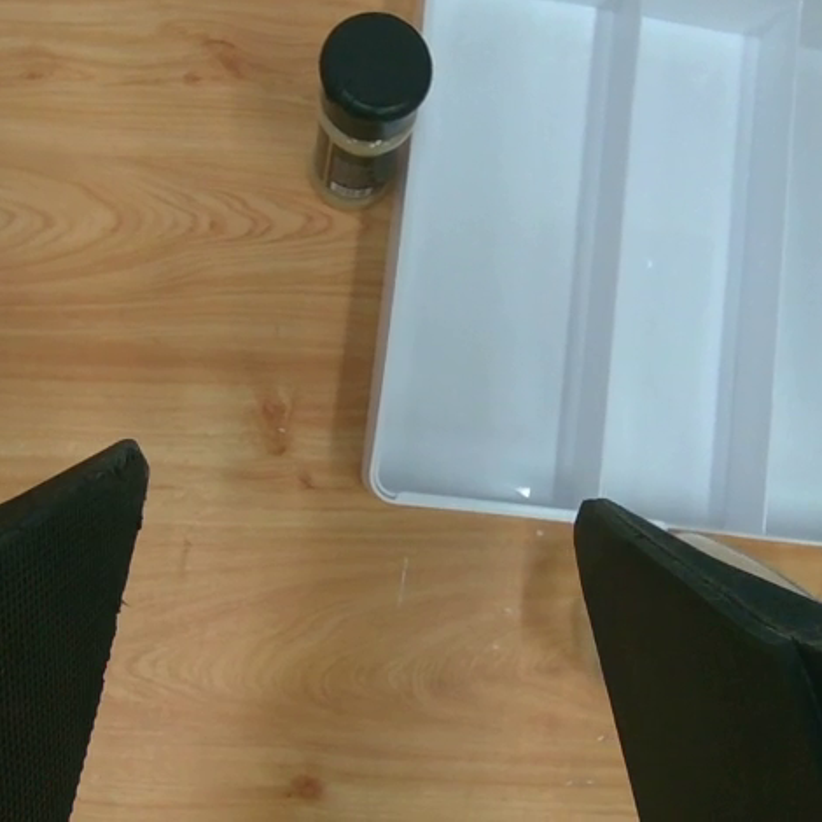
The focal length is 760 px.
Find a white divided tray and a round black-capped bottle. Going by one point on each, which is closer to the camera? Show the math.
White divided tray: at (714, 336), depth ≈ 38.2 cm
Round black-capped bottle: at (375, 51), depth ≈ 26.8 cm
Comparison: 26.8 < 38.2
Closer to the camera: round black-capped bottle
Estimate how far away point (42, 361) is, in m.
0.35
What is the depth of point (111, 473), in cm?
13.4
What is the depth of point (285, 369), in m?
0.36
